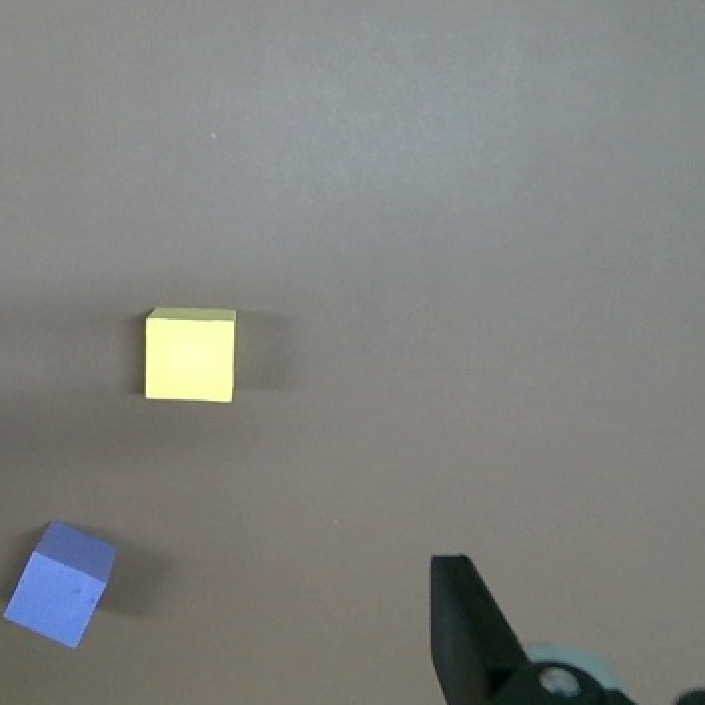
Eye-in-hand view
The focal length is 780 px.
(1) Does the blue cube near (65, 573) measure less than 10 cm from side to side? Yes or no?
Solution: yes
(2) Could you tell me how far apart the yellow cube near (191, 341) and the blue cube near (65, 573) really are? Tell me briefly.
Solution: Approximately 20.1 cm.
